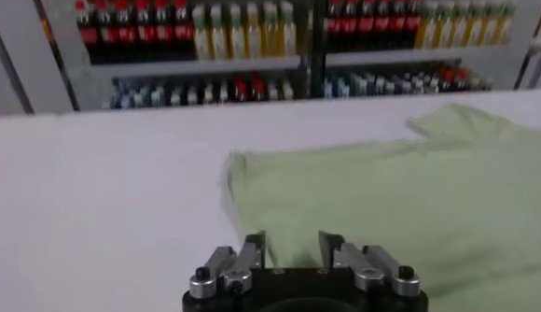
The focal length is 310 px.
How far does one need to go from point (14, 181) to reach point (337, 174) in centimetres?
48.8

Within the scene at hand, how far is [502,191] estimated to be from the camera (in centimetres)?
40.6

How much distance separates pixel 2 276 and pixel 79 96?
3.591ft

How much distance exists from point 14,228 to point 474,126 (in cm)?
73.8

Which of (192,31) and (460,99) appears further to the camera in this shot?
(192,31)

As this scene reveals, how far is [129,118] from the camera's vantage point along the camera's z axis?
0.624 meters

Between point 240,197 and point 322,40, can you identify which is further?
point 322,40

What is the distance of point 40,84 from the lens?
1840mm

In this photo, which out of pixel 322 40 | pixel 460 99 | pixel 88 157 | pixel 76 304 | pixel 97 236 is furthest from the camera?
pixel 322 40

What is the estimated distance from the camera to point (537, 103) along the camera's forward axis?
649mm

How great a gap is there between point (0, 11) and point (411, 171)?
2168 mm

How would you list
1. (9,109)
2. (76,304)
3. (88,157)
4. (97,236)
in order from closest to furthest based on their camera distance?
(76,304), (97,236), (88,157), (9,109)

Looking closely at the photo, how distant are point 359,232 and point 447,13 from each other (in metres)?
1.349

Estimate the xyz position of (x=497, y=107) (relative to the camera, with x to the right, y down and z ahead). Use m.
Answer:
(0.479, -0.101, 0.633)

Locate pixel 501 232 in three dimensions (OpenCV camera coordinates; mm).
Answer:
(267, 88, 344)

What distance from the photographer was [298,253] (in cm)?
33.0

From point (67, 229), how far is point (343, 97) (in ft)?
4.063

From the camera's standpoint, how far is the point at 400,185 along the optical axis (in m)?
0.423

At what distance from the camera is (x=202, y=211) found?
40.3 cm

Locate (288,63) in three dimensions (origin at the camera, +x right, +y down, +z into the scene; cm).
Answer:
(7.8, -39.2, 131.7)

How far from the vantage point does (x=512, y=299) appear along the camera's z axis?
0.916 ft

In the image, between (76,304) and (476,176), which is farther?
(476,176)

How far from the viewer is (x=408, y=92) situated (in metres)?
1.423
